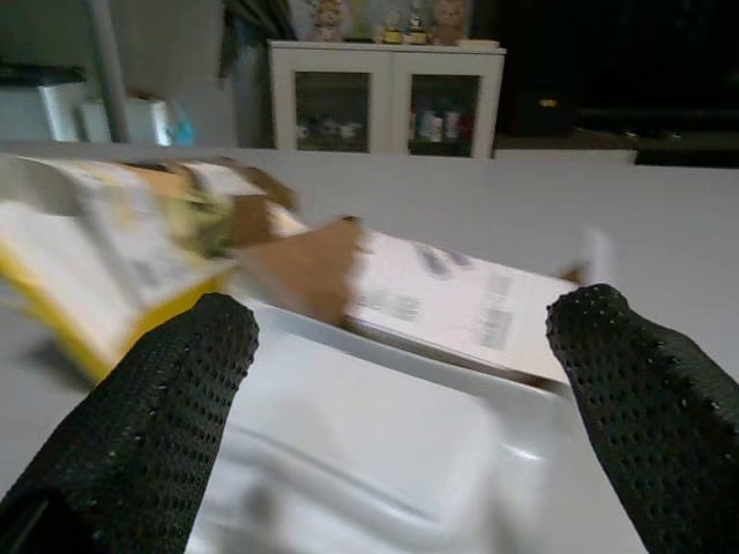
Question: Give me the range from the camera to the white tray at <381, 440>. A rough figure will do. Don't use digits.
Answer: one hundred fifty-two millimetres

Question: Work out how far pixel <392, 329> is from the white tray at <381, 440>. A rough figure will do. Don't use digits.
Answer: sixty millimetres

Question: what is distance of pixel <54, 312> to the camera
A rough figure will do. Don't use digits.
Answer: one hundred eighty-nine millimetres

Question: Give me the direct distance from pixel <54, 312> to pixel <497, 426>. A rough figure will do. Don't use digits.
Answer: one hundred seventy-nine millimetres

Question: I'd like the distance from the camera to pixel <346, 272>. A rough figure will do. Don't use digits.
Answer: two hundred seventy-four millimetres

Question: How far is pixel <360, 359> from where the picture was taken? A rough figure will do. Don't use digits.
Answer: one hundred ninety-three millimetres

Question: Pixel <82, 211> is how far from pixel <360, 359>? A rough figure will do. Don't use digits.
Answer: one hundred forty-four millimetres

Question: How far is it from pixel <435, 261> over to pixel <346, 272>? A rough figure will do. Don't use digits.
Answer: sixty-two millimetres

